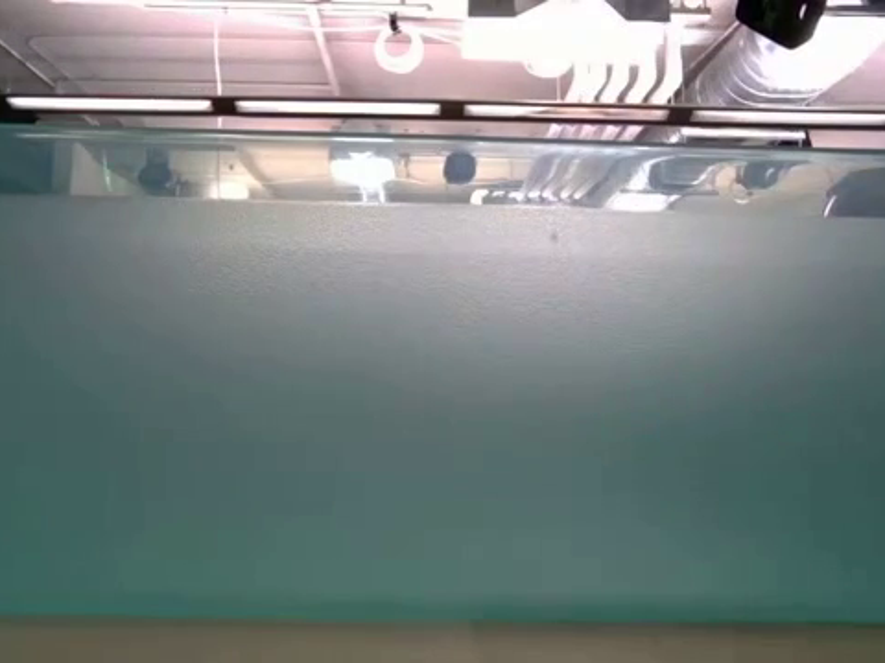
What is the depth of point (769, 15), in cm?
40.3
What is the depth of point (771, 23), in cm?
40.1
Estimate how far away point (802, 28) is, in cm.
38.3
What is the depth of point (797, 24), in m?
0.381
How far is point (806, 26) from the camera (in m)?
0.383
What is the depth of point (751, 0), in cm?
41.9
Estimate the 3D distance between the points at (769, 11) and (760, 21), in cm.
0.7
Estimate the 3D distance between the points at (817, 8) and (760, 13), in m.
0.040
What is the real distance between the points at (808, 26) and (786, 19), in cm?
2.4
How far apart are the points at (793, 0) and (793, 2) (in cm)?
0.1
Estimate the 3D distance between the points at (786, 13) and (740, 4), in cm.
3.1
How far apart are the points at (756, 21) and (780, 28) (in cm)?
1.6
